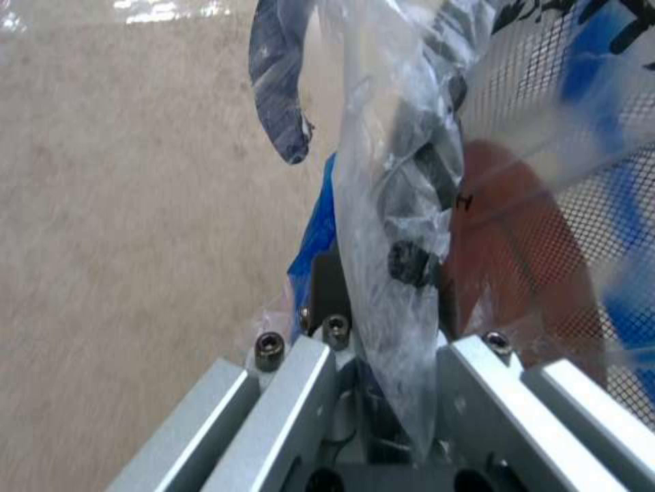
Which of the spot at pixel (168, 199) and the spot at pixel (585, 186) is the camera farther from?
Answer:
The spot at pixel (168, 199).
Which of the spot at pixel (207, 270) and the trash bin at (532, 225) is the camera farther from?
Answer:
The spot at pixel (207, 270).
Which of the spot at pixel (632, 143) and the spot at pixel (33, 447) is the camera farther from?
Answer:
The spot at pixel (33, 447).
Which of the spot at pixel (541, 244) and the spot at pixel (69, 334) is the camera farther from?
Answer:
The spot at pixel (69, 334).
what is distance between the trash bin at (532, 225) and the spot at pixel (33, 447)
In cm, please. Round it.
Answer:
45 centimeters.
